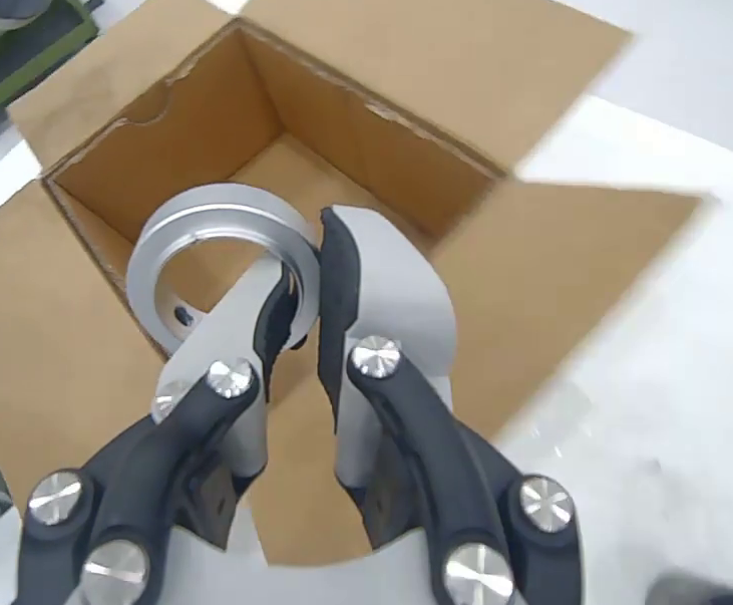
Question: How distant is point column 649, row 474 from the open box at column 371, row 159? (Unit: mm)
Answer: About 330 millimeters.

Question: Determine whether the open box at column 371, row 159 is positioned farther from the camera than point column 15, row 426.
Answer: Yes.

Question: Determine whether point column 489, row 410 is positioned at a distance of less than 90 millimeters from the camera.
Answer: No.

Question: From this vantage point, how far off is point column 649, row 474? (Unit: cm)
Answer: About 37.2 centimeters from the camera.

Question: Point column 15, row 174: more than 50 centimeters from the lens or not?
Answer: Yes.

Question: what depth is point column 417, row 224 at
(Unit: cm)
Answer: It's roughly 47.2 centimeters from the lens.

